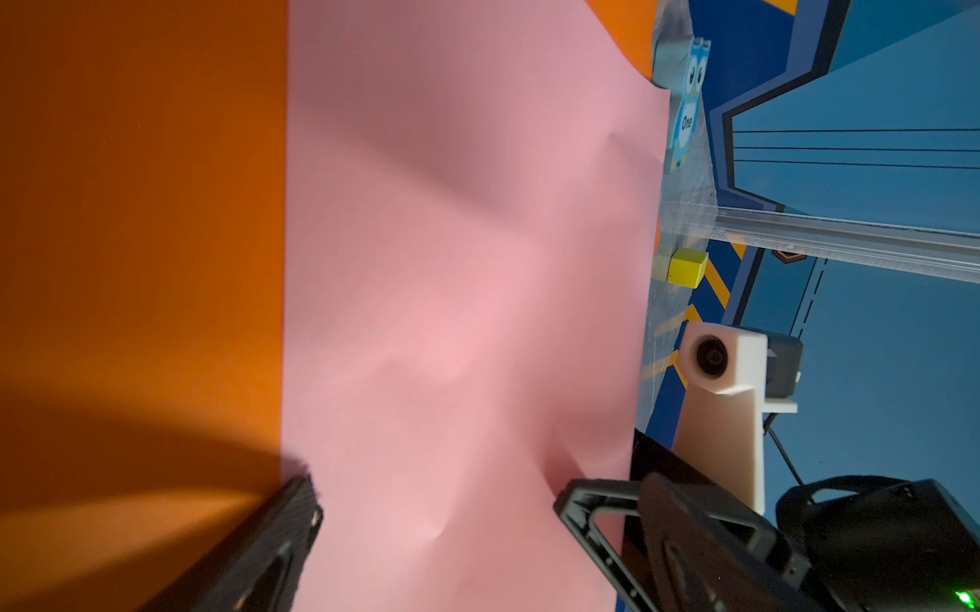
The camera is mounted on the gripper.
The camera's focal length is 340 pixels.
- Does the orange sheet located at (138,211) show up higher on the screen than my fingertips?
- yes
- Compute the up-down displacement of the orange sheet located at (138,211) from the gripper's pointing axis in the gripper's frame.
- 7.5 centimeters up
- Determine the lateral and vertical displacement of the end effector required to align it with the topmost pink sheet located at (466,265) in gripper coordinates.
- 0.4 centimeters left / 4.8 centimeters up
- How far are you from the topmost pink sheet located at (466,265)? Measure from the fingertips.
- 6.3 centimeters
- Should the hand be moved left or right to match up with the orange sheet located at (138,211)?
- left
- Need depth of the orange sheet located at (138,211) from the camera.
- 5.7 centimeters
